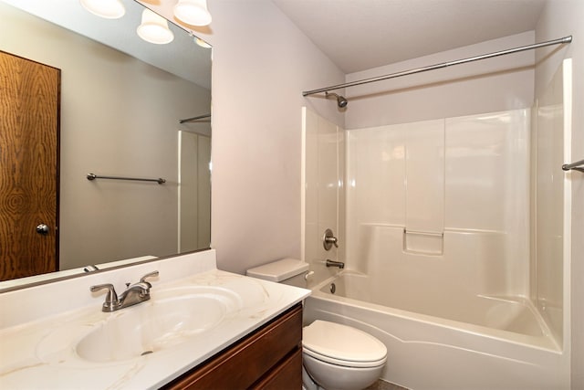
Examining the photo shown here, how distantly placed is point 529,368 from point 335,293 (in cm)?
130

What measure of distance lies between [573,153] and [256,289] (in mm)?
1615

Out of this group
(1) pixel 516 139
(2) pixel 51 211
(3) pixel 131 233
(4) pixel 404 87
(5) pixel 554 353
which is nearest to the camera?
(2) pixel 51 211

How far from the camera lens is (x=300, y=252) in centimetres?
200

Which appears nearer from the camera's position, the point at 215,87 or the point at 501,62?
the point at 215,87

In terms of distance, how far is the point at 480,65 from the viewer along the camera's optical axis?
224 cm

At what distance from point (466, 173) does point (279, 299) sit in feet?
6.72

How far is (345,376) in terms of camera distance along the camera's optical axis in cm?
124

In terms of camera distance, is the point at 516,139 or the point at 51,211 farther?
the point at 516,139

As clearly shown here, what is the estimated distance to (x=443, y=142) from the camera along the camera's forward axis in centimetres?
230

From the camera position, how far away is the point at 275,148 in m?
1.76

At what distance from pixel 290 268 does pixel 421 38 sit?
2.09m

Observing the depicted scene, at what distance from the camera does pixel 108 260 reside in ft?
3.11

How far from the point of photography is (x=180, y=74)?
121 centimetres

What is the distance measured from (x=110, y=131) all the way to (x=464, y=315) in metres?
2.61

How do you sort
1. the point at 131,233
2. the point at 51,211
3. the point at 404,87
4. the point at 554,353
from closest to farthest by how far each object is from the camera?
the point at 51,211
the point at 131,233
the point at 554,353
the point at 404,87

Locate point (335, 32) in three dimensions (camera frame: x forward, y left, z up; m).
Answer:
(2.06, -0.34, 1.26)

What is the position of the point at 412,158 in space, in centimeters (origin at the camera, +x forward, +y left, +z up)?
(242, -111, 33)

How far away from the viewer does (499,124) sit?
2.10 meters

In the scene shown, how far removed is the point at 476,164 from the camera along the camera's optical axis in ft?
7.14

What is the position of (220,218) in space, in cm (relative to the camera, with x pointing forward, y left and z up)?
(136, 37, -12)

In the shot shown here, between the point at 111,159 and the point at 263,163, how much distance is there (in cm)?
84

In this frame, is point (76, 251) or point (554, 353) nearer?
point (76, 251)
